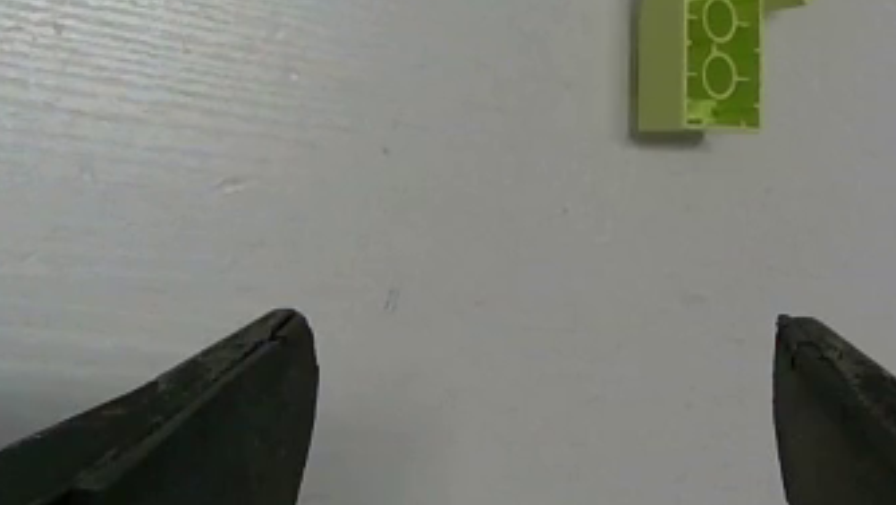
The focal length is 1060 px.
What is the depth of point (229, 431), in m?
0.113
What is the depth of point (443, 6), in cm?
26.8
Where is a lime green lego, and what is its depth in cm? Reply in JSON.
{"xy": [701, 9], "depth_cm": 29.5}
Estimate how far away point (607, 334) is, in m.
0.304
